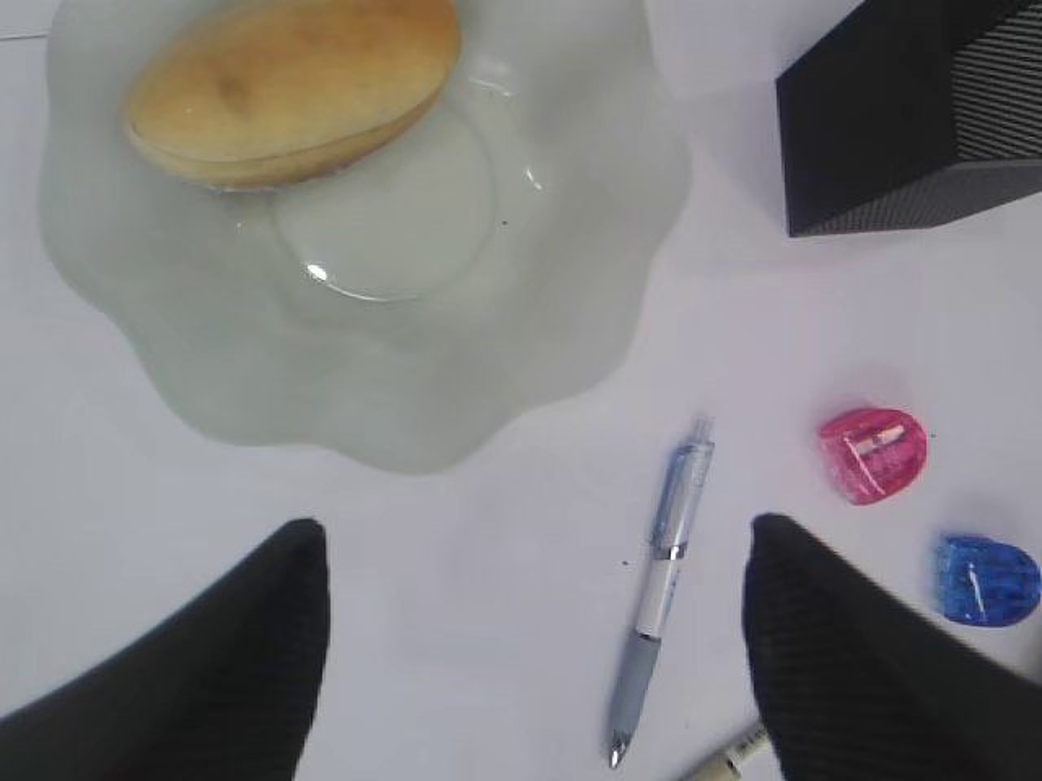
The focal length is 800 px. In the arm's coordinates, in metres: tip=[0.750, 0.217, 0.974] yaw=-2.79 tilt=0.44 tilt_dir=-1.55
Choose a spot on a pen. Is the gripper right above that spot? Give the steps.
Pen: at (689, 464)
Going straight down, the gripper lands at: (452, 464)
Offset right in the image: about 0.097 m
Offset up in the image: about 0.001 m
Image right, in the arm's axes = (cos(yaw), sin(yaw)) = (cos(-2.79), sin(-2.79)) = (-0.939, -0.344)
Image up, in the arm's axes = (-sin(yaw), cos(yaw)) = (0.344, -0.939)
Move = offset right * image right + offset up * image up = 0.097 * (-0.939, -0.344) + 0.001 * (0.344, -0.939) = (-0.091, -0.034) m
Target = tip + move = (0.750, 0.217) + (-0.091, -0.034) = (0.659, 0.183) m
Length of the move = sqrt((-0.091)^2 + (-0.034)^2) = 0.097 m
Lined up (within 0.02 m)? 0.097 >= 0.02, so no
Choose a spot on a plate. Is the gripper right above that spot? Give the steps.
Plate: at (378, 313)
Going straight down, the gripper lands at: (452, 464)
Offset right in the image: about -0.031 m
Offset up in the image: about 0.060 m
Image right, in the arm's axes = (cos(yaw), sin(yaw)) = (cos(-2.79), sin(-2.79)) = (-0.939, -0.344)
Image up, in the arm's axes = (-sin(yaw), cos(yaw)) = (0.344, -0.939)
Move = offset right * image right + offset up * image up = -0.031 * (-0.939, -0.344) + 0.060 * (0.344, -0.939) = (0.050, -0.046) m
Target = tip + move = (0.750, 0.217) + (0.050, -0.046) = (0.800, 0.171) m
Length of the move = sqrt(0.050^2 + (-0.046)^2) = 0.068 m
Lined up (within 0.02 m)? 0.068 >= 0.02, so no
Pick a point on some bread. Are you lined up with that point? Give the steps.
Bread: at (280, 90)
Going straight down, the gripper lands at: (452, 464)
Offset right in the image: about -0.061 m
Offset up in the image: about 0.125 m
Image right, in the arm's axes = (cos(yaw), sin(yaw)) = (cos(-2.79), sin(-2.79)) = (-0.939, -0.344)
Image up, in the arm's axes = (-sin(yaw), cos(yaw)) = (0.344, -0.939)
Move = offset right * image right + offset up * image up = -0.061 * (-0.939, -0.344) + 0.125 * (0.344, -0.939) = (0.100, -0.096) m
Target = tip + move = (0.750, 0.217) + (0.100, -0.096) = (0.850, 0.121) m
Length of the move = sqrt(0.100^2 + (-0.096)^2) = 0.139 m
Lined up (within 0.02 m)? 0.139 >= 0.02, so no
